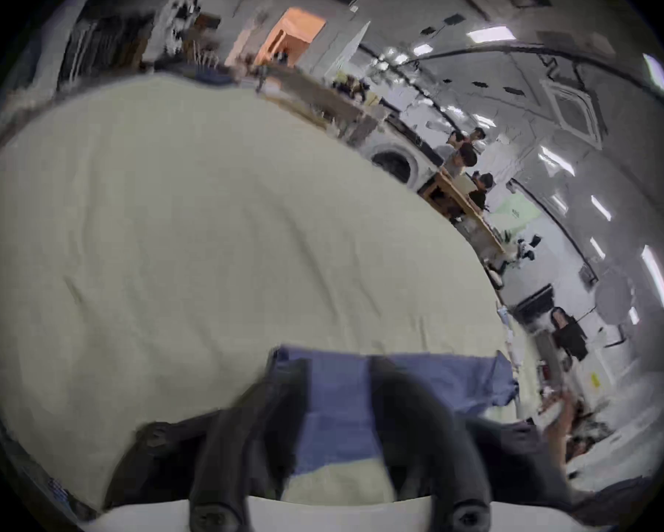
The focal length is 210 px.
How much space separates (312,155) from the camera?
500 mm

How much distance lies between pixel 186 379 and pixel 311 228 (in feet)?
0.820

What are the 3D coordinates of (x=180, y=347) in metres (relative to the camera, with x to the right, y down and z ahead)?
(-0.117, 0.062, 0.126)

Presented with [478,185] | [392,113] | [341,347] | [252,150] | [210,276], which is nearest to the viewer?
[210,276]

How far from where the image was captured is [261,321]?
0.597 ft

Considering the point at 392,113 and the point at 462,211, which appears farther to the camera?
the point at 462,211

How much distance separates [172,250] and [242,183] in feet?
0.509

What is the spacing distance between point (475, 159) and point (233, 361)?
8.672ft

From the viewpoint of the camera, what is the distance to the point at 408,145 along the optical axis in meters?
1.236

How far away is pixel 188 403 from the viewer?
0.107 meters

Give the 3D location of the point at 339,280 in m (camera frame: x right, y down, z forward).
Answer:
(0.009, 0.019, 0.276)

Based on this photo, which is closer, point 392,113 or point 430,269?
point 430,269

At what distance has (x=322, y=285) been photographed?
0.253 m

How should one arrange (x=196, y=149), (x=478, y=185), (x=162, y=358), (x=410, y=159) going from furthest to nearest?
(x=478, y=185)
(x=410, y=159)
(x=196, y=149)
(x=162, y=358)

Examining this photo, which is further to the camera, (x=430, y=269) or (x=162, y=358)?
(x=430, y=269)

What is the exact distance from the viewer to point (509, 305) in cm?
367.5

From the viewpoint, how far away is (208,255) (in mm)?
185

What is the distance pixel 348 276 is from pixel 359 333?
83 millimetres

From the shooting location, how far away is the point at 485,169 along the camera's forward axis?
4959mm

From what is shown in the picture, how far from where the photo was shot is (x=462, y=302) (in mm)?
523

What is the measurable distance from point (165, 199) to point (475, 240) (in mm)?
5504

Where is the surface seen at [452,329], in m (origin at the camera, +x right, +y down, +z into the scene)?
(0.263, 0.140, 0.395)

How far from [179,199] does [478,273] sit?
3.942 feet
